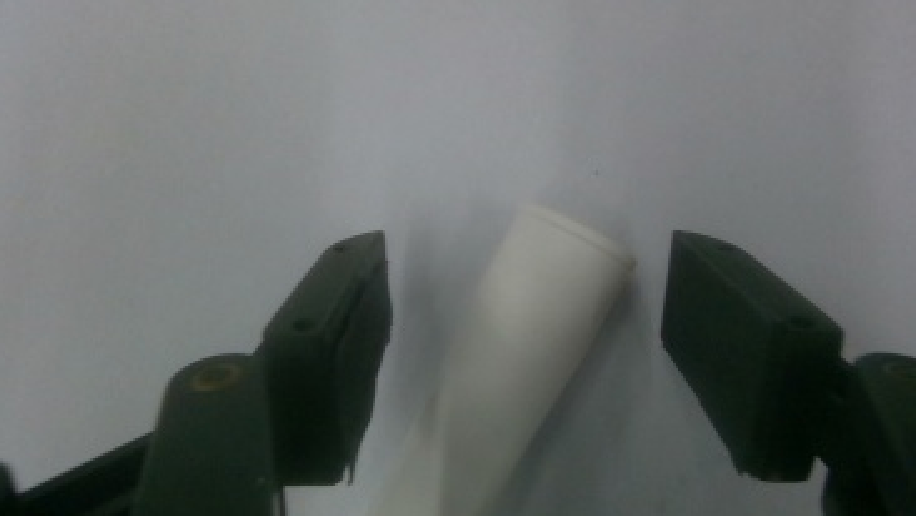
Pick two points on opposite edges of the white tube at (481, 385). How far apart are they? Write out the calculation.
Physical size ≈ 2.2 cm
Edge pixels: (445, 365), (542, 421)
Apparent size = √((542 - 445)² + (421 - 365)²) = 112 px
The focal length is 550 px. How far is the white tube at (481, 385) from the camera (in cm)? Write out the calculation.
Depth = focal length · physical size / apparent size = 550 · 2.2 / 112 = 10.8 cm
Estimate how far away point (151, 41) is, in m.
0.134
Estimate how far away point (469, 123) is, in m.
0.126
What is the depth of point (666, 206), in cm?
12.1
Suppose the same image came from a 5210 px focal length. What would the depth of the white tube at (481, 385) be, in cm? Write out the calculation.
Depth = focal length · physical size / apparent size = 5210 · 2.2 / 112 = 102.3 cm
